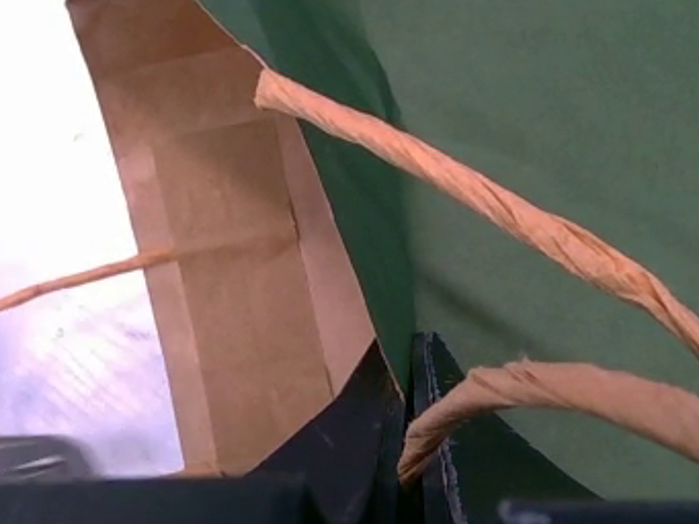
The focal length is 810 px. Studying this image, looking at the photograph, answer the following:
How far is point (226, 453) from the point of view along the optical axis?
0.993 feet

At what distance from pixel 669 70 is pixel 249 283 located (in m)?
0.171

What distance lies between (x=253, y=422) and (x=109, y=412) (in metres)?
0.058

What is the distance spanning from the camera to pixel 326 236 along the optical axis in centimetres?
30.1

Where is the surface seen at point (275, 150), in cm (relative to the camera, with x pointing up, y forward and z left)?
(4.2, 30.3, 2.7)

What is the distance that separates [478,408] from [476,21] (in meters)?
0.186

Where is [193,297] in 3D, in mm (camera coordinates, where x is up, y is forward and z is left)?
(-13, 313, 58)

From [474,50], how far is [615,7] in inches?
2.09

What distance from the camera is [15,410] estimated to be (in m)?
0.323

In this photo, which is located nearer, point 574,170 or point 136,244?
point 574,170

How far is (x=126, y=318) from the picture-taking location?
32.1cm

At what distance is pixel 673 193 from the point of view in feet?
0.881

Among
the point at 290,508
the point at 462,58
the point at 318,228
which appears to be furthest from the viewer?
the point at 318,228

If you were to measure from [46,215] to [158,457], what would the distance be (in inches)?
4.11

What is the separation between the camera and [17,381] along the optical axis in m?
0.324

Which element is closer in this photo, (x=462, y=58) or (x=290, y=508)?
(x=290, y=508)

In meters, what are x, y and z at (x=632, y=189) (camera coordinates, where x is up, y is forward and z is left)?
(0.025, 0.267, -0.096)

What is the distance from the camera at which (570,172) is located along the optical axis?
26.6 centimetres

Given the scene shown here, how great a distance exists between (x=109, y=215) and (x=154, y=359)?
0.194 feet

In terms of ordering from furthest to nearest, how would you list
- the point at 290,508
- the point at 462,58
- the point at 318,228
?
the point at 318,228 > the point at 462,58 > the point at 290,508

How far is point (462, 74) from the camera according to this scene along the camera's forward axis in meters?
0.264

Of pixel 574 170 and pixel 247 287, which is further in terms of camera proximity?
pixel 247 287

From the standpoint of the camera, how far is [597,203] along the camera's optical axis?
0.265 metres
